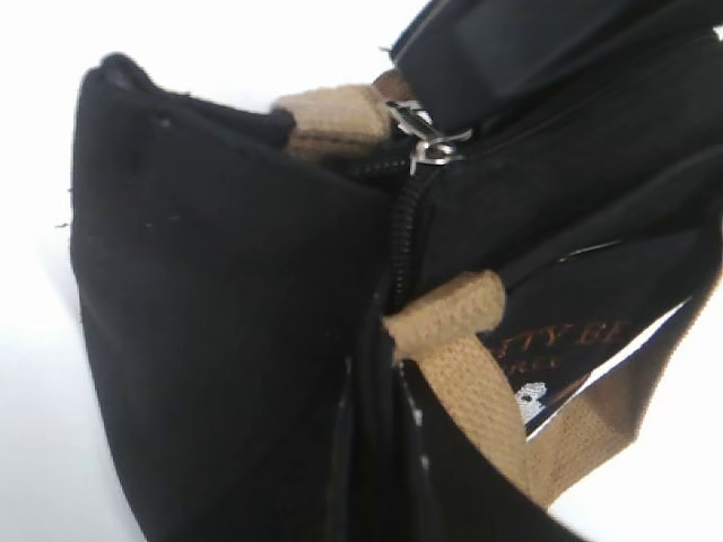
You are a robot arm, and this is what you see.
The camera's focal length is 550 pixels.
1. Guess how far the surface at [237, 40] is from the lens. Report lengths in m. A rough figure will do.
~0.35 m
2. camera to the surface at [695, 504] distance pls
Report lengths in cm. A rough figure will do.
~27 cm
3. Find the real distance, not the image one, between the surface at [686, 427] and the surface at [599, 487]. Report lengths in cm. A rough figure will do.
~6 cm
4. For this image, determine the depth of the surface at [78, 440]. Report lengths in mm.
~231 mm
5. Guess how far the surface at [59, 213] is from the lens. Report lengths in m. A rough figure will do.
~0.27 m
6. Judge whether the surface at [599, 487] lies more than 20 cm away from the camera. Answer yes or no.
Yes
